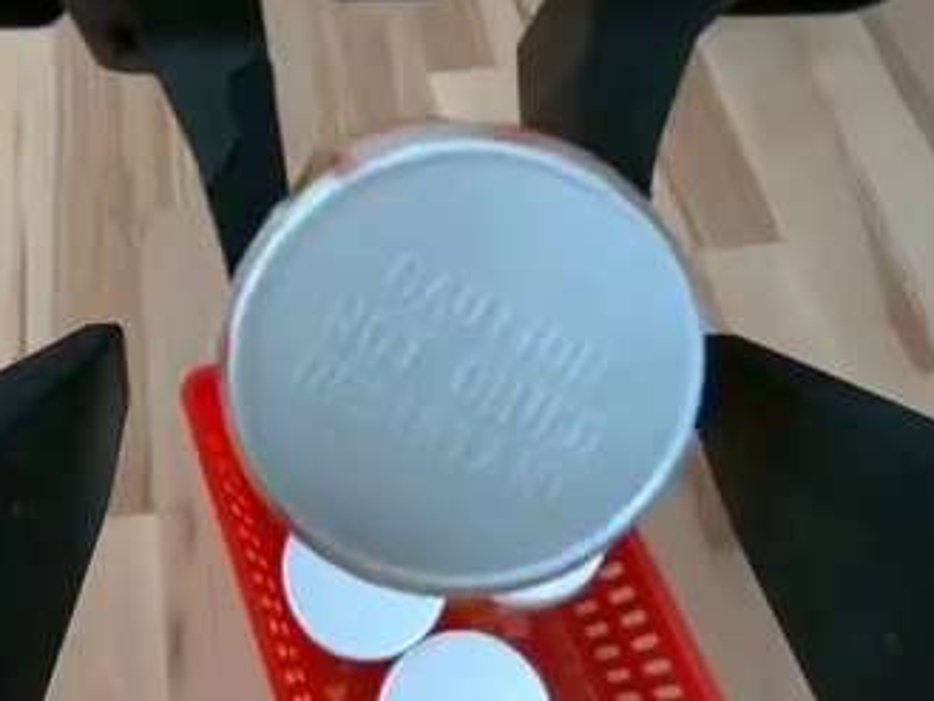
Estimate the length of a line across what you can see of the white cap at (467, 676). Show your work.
Physical size ≈ 3.8 cm
Endpoints: (387, 676), (537, 676)
Apparent size = 537 - 387 = 150 px
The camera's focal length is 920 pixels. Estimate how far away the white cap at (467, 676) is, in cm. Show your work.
Depth = focal length * physical size / apparent size = 920 * 3.8 / 150 = 23.3 cm
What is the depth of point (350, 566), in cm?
9.0
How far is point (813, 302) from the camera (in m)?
0.37
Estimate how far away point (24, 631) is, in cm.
8.0
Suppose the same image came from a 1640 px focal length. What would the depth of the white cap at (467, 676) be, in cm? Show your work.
Depth = focal length * physical size / apparent size = 1640 * 3.8 / 150 = 41.5 cm
